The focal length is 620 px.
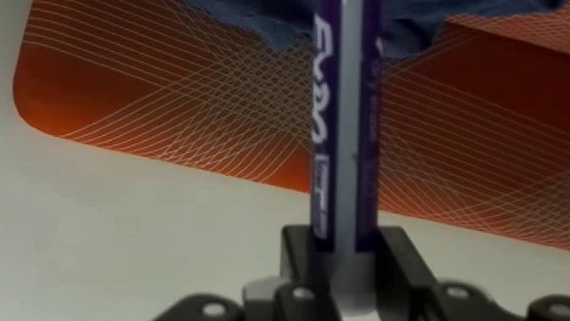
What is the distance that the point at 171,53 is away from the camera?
1058 mm

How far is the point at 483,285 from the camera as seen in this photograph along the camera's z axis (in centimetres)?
131.0

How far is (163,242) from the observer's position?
1.159m

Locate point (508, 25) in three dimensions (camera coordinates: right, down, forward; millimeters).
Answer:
(381, -230, 1133)

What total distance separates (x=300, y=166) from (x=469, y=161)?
30.8 cm

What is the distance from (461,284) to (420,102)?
40.85 inches

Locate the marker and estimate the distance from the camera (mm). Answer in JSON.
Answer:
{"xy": [347, 111], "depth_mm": 165}

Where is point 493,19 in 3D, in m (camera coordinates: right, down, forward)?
(0.352, -0.239, 1.119)

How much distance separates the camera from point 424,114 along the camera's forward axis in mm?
1147

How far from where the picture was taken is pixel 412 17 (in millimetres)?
1018

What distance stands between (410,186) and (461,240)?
227mm

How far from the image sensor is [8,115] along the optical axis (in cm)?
109.0

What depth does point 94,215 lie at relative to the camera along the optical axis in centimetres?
112.7

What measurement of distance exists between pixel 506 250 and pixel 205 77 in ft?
2.366

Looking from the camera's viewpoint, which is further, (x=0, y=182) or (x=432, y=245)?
(x=432, y=245)

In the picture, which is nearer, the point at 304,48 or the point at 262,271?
the point at 304,48

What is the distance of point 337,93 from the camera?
0.166 metres
